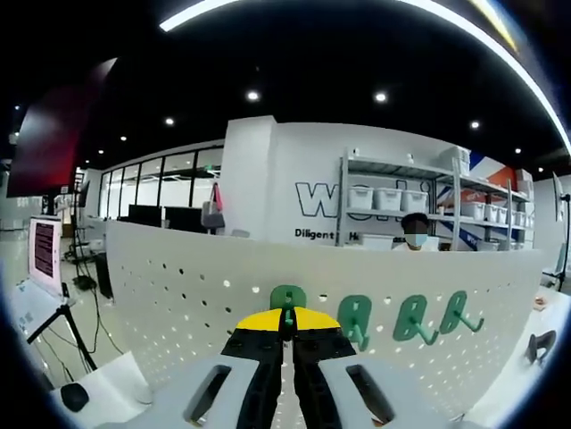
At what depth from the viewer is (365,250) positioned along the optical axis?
12.2 centimetres

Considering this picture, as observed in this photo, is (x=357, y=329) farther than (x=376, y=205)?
No

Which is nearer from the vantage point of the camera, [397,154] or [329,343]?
[329,343]

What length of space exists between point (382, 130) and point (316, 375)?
306.8 centimetres

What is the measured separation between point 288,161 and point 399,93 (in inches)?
76.26

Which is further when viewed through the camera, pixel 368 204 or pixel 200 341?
pixel 368 204

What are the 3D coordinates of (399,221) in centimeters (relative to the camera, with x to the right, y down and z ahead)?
(154.3, 0.1, 231.1)

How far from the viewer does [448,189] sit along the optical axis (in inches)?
82.95

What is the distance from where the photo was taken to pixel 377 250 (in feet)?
0.396

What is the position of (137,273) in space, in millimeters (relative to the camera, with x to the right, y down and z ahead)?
(-184, 63, 170)

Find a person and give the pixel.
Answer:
(415, 231)

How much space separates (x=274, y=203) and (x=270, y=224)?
30.6 cm

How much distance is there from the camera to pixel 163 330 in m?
0.166

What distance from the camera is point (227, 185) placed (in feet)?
8.174

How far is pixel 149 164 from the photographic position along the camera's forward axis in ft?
11.975

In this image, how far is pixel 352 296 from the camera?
124mm

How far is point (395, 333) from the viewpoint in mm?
117

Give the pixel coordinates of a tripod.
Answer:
(65, 312)

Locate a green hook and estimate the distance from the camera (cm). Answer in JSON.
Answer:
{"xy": [287, 298], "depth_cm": 12.2}

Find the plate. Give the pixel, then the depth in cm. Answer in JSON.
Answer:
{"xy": [178, 290], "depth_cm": 15.5}

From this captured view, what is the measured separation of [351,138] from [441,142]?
1676mm
